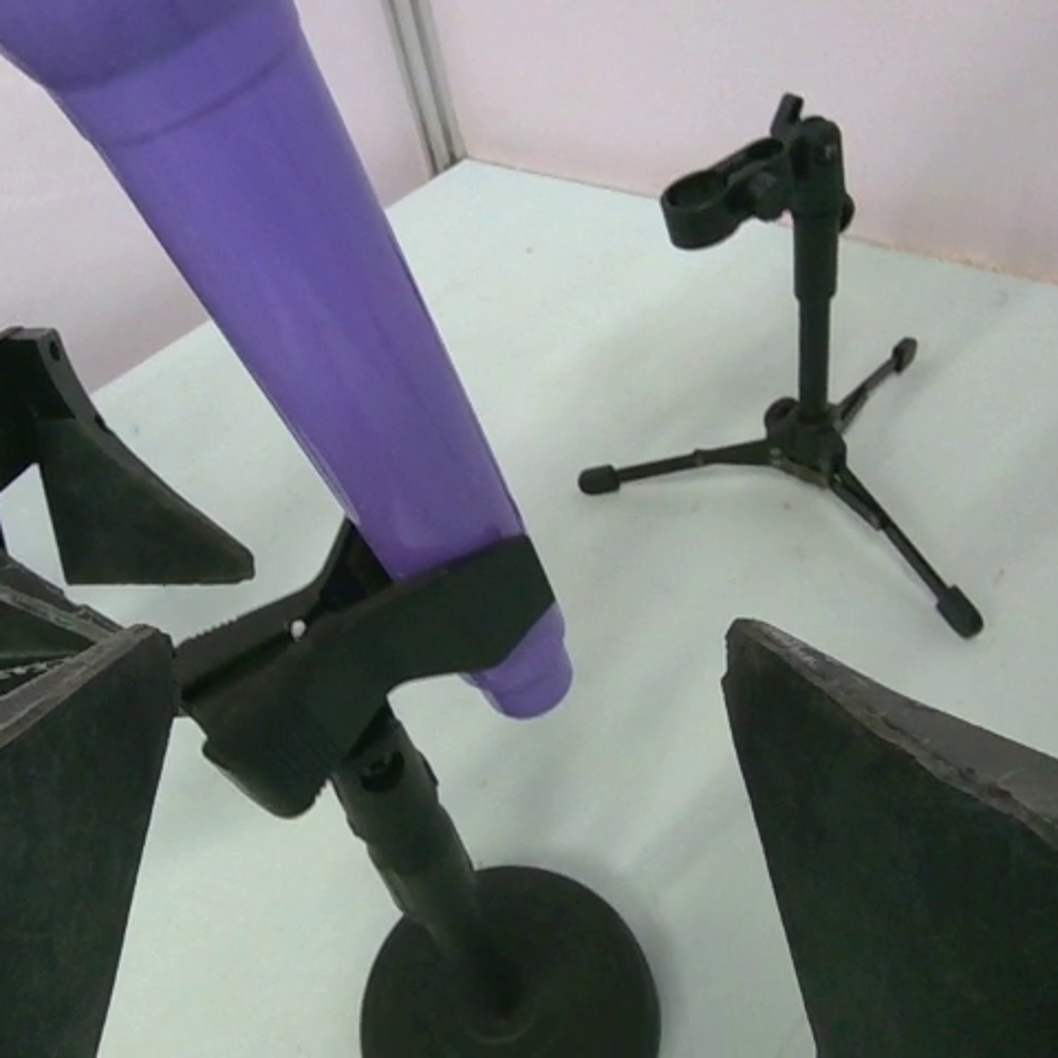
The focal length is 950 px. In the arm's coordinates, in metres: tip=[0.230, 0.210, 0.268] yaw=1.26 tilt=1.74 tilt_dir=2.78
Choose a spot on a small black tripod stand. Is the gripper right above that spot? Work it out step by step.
Small black tripod stand: pixel (776, 177)
Going straight down, the gripper lands: below the picture
Offset right in the picture ≈ 0.119 m
Offset up in the picture ≈ 0.268 m
Picture right, in the arm's axes = (cos(yaw), sin(yaw)) = (cos(1.26), sin(1.26)) = (0.306, 0.952)
Picture up, in the arm's axes = (-sin(yaw), cos(yaw)) = (-0.952, 0.306)
Move = offset right × picture right + offset up × picture up = 0.119 × (0.306, 0.952) + 0.268 × (-0.952, 0.306) = (-0.219, 0.195) m
New position = tip + move = (0.230, 0.210) + (-0.219, 0.195) = (0.011, 0.405) m
Distance to move = √((-0.219)² + 0.195²) = 0.293 m
Lined up (within 0.02 m)? 0.293 ≥ 0.02, so no
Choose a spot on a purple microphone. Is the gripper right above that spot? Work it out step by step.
Purple microphone: pixel (186, 82)
Going straight down, the gripper lands: below the picture
Offset right in the picture ≈ -0.014 m
Offset up in the picture ≈ 0.027 m
Picture right, in the arm's axes = (cos(yaw), sin(yaw)) = (cos(1.26), sin(1.26)) = (0.306, 0.952)
Picture up, in the arm's axes = (-sin(yaw), cos(yaw)) = (-0.952, 0.306)
Move = offset right × picture right + offset up × picture up = -0.014 × (0.306, 0.952) + 0.027 × (-0.952, 0.306) = (-0.030, -0.005) m
New position = tip + move = (0.230, 0.210) + (-0.030, -0.005) = (0.200, 0.205) m
Distance to move = √((-0.030)² + (-0.005)²) = 0.030 m
Lined up (within 0.02 m)? 0.030 ≥ 0.02, so no
